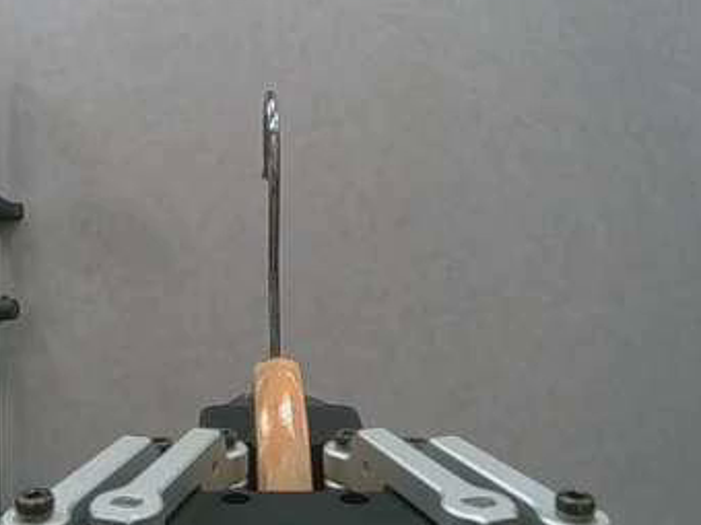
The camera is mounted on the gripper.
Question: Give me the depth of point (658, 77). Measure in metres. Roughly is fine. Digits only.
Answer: 1.15

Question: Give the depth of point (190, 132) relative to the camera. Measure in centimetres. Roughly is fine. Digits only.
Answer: 119

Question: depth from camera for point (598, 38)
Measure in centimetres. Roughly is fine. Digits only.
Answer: 117

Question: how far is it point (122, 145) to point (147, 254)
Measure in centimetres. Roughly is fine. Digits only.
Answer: 20

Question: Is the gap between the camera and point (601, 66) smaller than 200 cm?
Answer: Yes

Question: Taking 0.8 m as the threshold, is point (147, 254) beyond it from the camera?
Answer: Yes

